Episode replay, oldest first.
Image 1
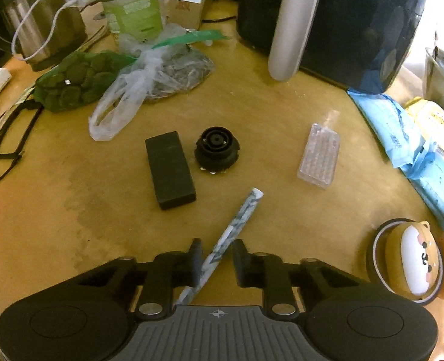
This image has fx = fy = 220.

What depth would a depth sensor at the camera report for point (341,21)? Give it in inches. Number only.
7.0
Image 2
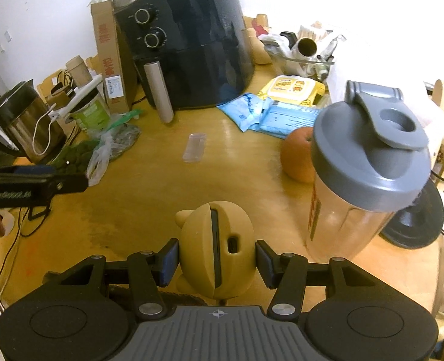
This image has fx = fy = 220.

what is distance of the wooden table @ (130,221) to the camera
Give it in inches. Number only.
13.3
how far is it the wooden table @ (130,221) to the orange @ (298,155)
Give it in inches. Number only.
10.6
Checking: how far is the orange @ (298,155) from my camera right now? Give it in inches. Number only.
11.2
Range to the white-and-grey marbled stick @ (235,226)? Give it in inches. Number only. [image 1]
6.4
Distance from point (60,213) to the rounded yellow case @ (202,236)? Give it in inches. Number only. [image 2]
16.7
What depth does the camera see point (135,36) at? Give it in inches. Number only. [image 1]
10.6
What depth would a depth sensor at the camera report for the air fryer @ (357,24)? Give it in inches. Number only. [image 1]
6.8
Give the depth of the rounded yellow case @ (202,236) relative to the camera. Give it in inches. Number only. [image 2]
4.8
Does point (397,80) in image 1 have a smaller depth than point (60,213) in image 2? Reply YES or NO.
YES
